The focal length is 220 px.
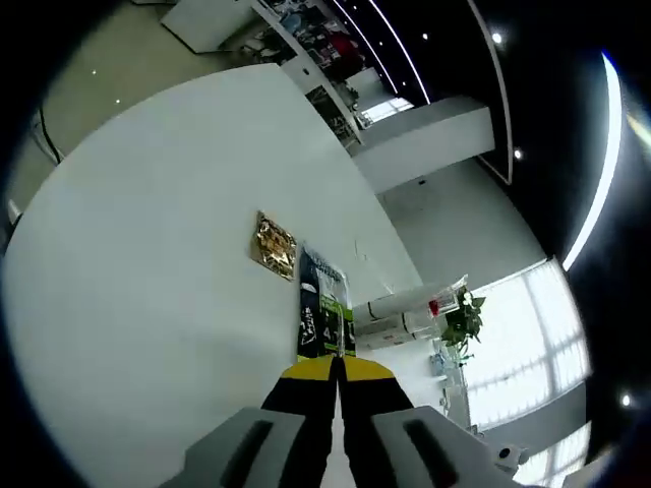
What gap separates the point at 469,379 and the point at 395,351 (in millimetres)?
2211

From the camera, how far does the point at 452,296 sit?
302mm

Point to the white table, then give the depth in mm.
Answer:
(153, 254), 106 mm

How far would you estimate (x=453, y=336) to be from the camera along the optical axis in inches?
37.48

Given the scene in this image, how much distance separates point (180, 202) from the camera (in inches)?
5.39

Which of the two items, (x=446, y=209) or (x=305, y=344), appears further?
(x=446, y=209)

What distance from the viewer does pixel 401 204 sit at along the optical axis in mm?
3305

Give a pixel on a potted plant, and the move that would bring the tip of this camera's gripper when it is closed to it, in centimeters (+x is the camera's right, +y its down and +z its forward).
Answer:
(463,320), offset (67.2, 27.9, 82.2)

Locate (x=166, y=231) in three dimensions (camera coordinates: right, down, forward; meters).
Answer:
(-0.122, -0.019, 0.120)

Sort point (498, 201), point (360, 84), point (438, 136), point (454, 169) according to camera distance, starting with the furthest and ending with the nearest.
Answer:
1. point (360, 84)
2. point (454, 169)
3. point (498, 201)
4. point (438, 136)

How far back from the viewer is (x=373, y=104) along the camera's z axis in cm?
473.6

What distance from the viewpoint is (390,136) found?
2.262 meters

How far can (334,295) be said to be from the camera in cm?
29.8

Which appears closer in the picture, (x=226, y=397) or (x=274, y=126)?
(x=226, y=397)

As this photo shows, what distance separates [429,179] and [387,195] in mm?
819

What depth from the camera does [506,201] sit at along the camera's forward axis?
237.9 centimetres

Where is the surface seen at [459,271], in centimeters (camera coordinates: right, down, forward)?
(157.7, 18.1, 240.8)

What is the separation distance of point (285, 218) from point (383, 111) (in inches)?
232.43

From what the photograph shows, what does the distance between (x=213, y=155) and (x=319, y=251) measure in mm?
200
